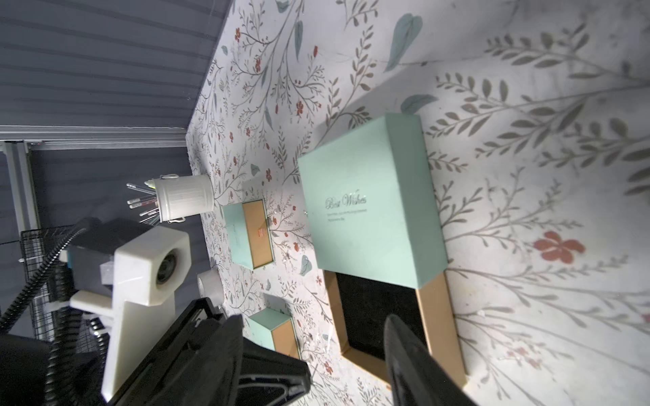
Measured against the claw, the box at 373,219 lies right.
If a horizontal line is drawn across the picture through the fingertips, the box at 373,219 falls above it.
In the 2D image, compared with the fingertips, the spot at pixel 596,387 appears lower.
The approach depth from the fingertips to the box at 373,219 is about 2.4 in.
